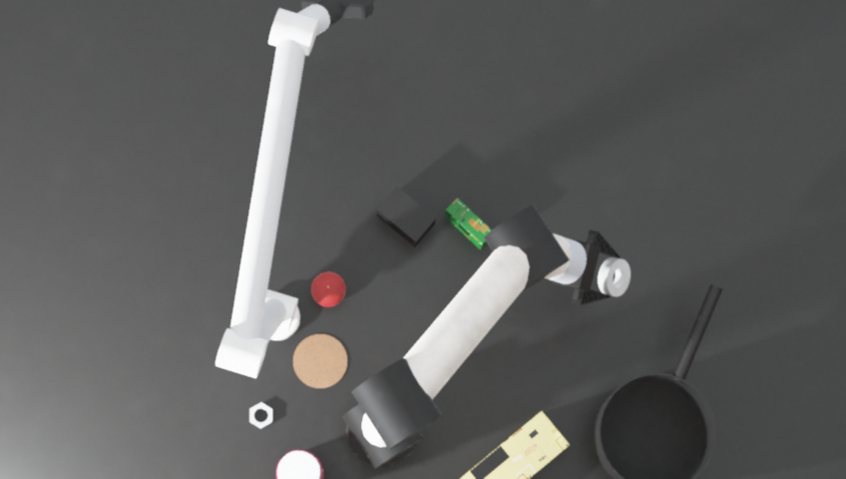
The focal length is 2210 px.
What depth does the camera see the box near (x=467, y=223) at? Tell me briefly.
Answer: Estimated at 3.82 metres.
The box near (x=467, y=223) from the coaster near (x=320, y=361), distance? Tell me briefly.
Answer: My estimate is 0.35 metres.
How far does the point at (x=452, y=366) sit from the nut near (x=255, y=409)? Tell me briefly.
Answer: Straight line: 0.55 metres.
